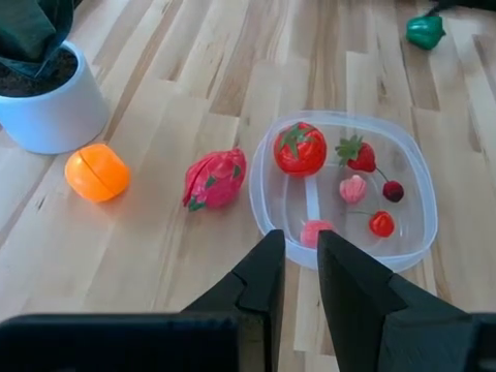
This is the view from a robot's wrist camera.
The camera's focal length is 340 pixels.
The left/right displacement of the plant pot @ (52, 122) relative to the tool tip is 0.23 metres left.
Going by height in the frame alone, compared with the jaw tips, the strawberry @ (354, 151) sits higher.
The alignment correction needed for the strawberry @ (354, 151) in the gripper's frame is 0.07 metres right and 0.03 metres down.
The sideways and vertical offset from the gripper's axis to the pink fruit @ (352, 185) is 0.07 metres right and 0.06 metres down.
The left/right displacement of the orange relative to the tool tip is 0.17 metres left.
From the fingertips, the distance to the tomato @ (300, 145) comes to 0.23 metres.
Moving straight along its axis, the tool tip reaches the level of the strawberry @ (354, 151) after 0.26 metres.
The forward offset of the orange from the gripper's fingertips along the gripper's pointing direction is 0.19 metres.
